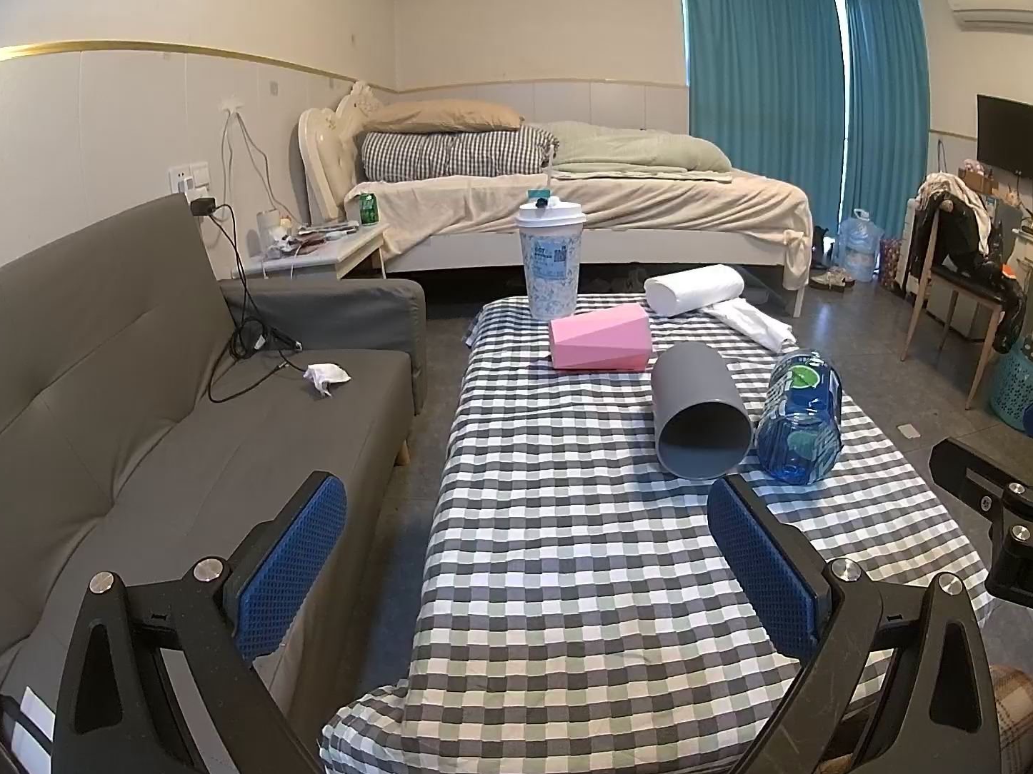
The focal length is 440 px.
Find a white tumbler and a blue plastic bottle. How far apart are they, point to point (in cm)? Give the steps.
White tumbler: pixel (548, 230), depth ≈ 50.4 cm
Blue plastic bottle: pixel (798, 428), depth ≈ 26.2 cm
Offset across the image ≈ 25.5 cm
Depth offset = 50.4 − 26.2 = 24.2 cm
Straight-line distance = √(offset across the image² + depth offset²) = √(25.5² + 24.2²) = 35.2 cm
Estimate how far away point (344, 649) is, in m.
0.586
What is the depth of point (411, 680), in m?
0.172
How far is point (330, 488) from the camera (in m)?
0.098
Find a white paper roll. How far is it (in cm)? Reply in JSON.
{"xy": [671, 295], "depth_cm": 54.8}
